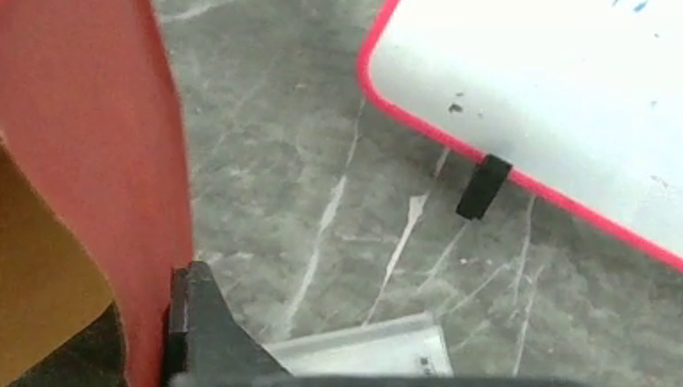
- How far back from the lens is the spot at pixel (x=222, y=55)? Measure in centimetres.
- About 41.9cm
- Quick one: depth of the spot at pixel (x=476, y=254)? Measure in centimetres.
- About 40.7cm
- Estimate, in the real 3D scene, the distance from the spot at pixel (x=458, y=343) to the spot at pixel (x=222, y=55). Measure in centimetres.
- About 19.3cm
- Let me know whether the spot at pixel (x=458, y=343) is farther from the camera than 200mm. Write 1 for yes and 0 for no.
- 1
